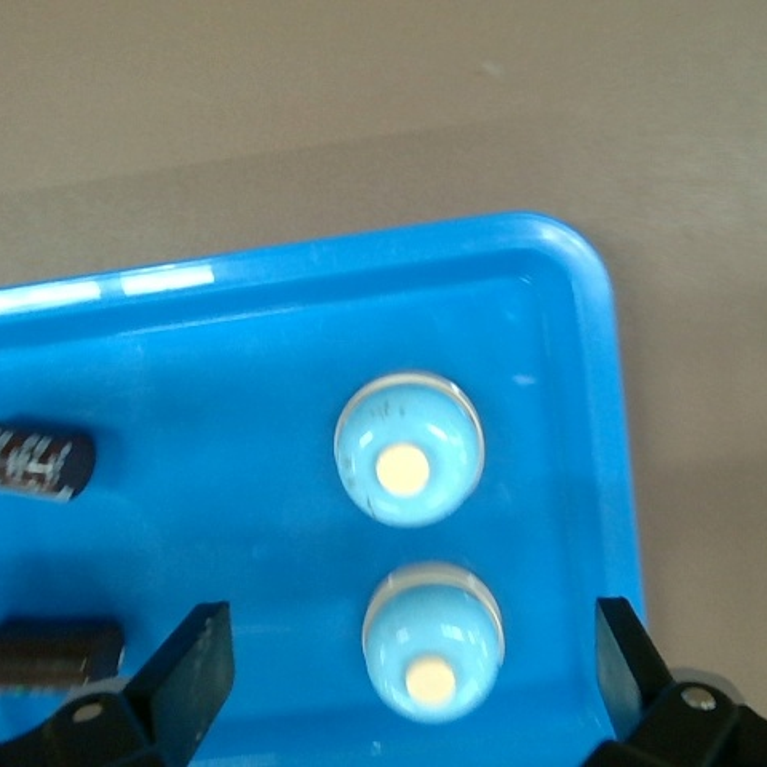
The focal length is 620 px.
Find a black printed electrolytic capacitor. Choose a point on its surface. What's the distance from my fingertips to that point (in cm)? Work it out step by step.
Where the fingertips would meet: pixel (413, 611), depth ≈ 16.4 cm
Black printed electrolytic capacitor: pixel (19, 460), depth ≈ 25.3 cm
Ahead = object depth − fingertip depth = 25.3 − 16.4 = 8.9 cm
Right of the fingertips ≈ -16.9 cm
Down from the fingertips ≈ -2.9 cm
Distance = √(ahead² + right² + down²) = √(8.9² + (-16.9)² + (-2.9)²) = 19.3 cm
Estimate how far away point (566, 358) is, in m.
0.257
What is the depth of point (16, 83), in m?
0.261
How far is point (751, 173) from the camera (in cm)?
26.0
